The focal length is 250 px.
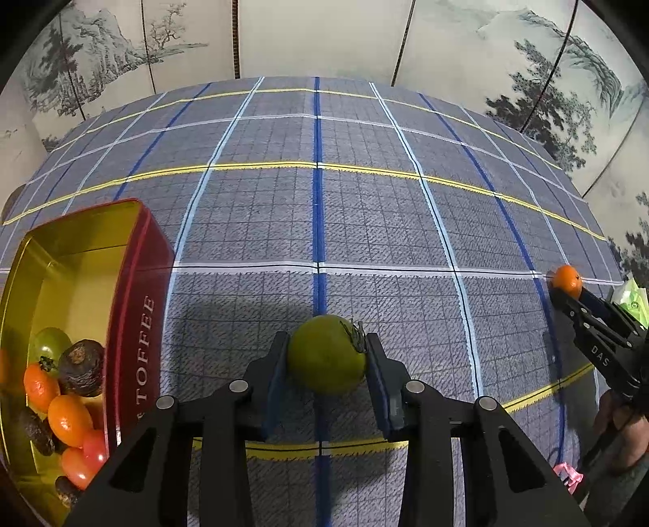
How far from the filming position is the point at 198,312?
5.40 inches

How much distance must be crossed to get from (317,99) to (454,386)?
0.378 meters

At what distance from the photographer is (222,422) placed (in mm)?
57

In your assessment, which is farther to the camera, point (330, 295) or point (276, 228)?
point (276, 228)

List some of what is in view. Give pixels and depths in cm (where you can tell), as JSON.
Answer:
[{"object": "small pink scrap", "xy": [571, 472]}, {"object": "mandarin", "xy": [567, 281]}, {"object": "green tomato", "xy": [324, 352], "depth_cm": 9.5}]

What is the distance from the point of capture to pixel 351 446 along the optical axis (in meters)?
0.109

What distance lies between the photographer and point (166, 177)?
0.632 feet

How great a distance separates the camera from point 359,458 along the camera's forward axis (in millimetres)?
106

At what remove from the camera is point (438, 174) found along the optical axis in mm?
231

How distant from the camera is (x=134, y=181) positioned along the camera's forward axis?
19.0 centimetres

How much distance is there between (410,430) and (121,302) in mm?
129

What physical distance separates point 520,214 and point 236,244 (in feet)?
1.002

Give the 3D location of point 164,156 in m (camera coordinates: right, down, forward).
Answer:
(-0.179, -0.131, 0.210)

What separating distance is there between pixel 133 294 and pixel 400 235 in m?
0.180

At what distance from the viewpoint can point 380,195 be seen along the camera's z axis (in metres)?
0.202

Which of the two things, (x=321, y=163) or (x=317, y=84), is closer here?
(x=321, y=163)

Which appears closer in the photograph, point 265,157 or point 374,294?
point 374,294

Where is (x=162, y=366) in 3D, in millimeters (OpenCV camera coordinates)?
(-97, 55, 118)
